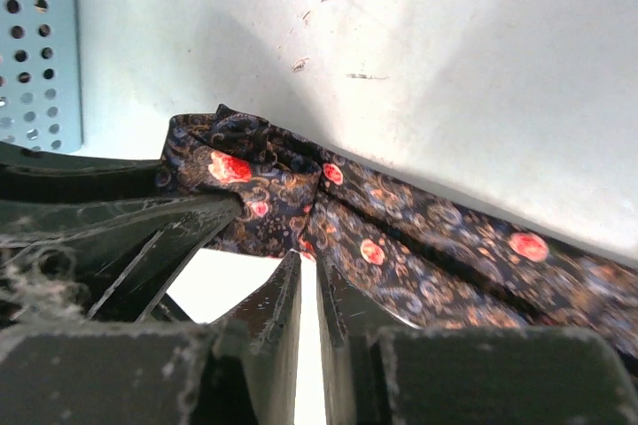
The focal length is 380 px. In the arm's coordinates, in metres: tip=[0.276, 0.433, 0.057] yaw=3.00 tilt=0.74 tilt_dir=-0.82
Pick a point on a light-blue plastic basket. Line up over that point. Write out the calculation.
Light-blue plastic basket: pixel (11, 71)
Spot straight below the gripper: (359, 218)
Error right in the image ≈ -0.224 m
Error up in the image ≈ 0.061 m
Image right, in the arm's axes = (cos(yaw), sin(yaw)) = (cos(3.00), sin(3.00)) = (-0.990, 0.141)
Image up, in the arm's axes = (-sin(yaw), cos(yaw)) = (-0.141, -0.990)
Move = error right × image right + error up × image up = -0.224 × (-0.990, 0.141) + 0.061 × (-0.141, -0.990) = (0.213, -0.092) m
Goal = tip + move = (0.276, 0.433) + (0.213, -0.092) = (0.489, 0.341) m
Length of the move = √(0.213² + (-0.092)²) = 0.232 m
Lined up before moving (within 0.02 m)? 0.232 ≥ 0.02, so no
